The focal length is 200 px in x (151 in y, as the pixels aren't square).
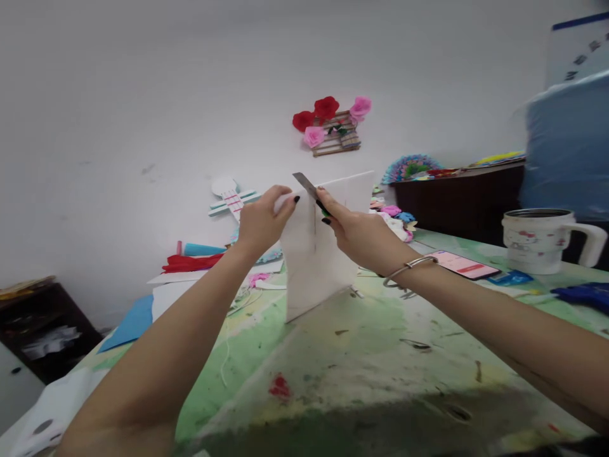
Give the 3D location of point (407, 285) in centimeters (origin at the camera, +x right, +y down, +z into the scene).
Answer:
(9.4, 7.2, 20.6)

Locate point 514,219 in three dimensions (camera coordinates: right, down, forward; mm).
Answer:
(471, -25, 545)

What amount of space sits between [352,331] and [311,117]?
41.10 inches

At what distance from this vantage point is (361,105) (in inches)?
35.58

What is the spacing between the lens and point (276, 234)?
0.835ft

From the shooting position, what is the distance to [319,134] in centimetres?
90.4

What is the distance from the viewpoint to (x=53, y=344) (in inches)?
36.18

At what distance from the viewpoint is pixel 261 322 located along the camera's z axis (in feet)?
1.574

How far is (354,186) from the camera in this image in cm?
36.3

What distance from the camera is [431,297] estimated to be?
20.2cm

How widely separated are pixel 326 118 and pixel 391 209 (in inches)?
23.81

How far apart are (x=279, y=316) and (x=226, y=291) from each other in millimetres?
359

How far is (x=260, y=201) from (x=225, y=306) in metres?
0.166

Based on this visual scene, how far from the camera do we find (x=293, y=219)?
12.12 inches

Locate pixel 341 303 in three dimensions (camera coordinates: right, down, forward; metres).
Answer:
(0.086, 0.249, 0.516)

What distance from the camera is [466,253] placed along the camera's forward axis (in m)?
0.682
